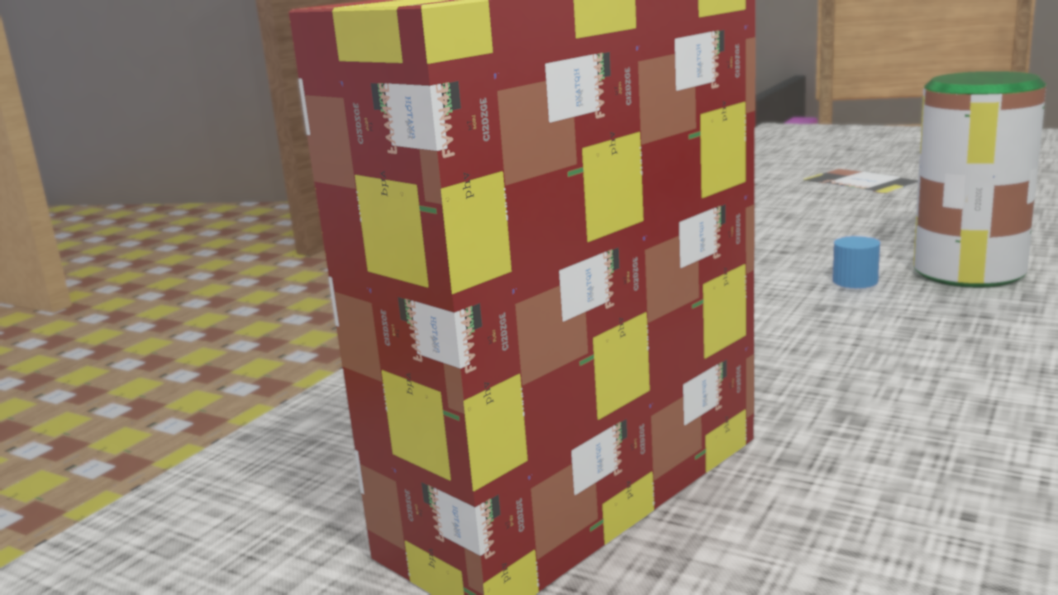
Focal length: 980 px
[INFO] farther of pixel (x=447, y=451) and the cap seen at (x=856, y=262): cap seen at (x=856, y=262)
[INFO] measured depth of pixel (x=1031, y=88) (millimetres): 552
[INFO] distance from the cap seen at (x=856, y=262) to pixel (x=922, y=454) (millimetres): 212
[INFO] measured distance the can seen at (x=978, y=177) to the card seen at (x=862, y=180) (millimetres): 297
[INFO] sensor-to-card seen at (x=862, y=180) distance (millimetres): 860
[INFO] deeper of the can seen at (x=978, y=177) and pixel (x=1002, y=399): can seen at (x=978, y=177)
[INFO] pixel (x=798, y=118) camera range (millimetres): 2577
